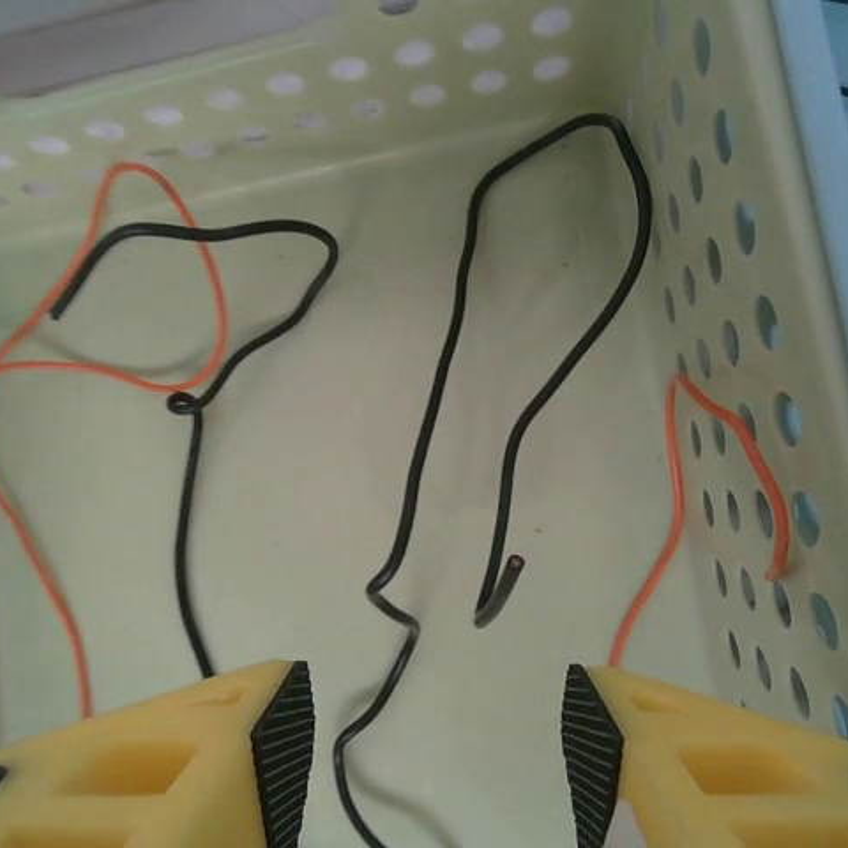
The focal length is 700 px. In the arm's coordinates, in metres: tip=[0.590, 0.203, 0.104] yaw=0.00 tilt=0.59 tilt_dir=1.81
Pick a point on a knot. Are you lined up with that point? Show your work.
Knot: at (181, 405)
Where the gripper would land: (491, 610)
Offset right in the image ≈ -0.080 m
Offset up in the image ≈ 0.051 m
Image right, in the arm's axes = (cos(yaw), sin(yaw)) = (cos(0.00), sin(0.00)) = (1.000, 0.000)
Image up, in the arm's axes = (-sin(yaw), cos(yaw)) = (0.000, 1.000)
Move = offset right * image right + offset up * image up = -0.080 * (1.000, 0.000) + 0.051 * (0.000, 1.000) = (-0.080, 0.051) m
Goal = tip + move = (0.590, 0.203) + (-0.080, 0.051) = (0.510, 0.254) m
Length of the move = sqrt((-0.080)^2 + 0.051^2) = 0.095 m
Lined up (within 0.02 m)? 0.095 >= 0.02, so no
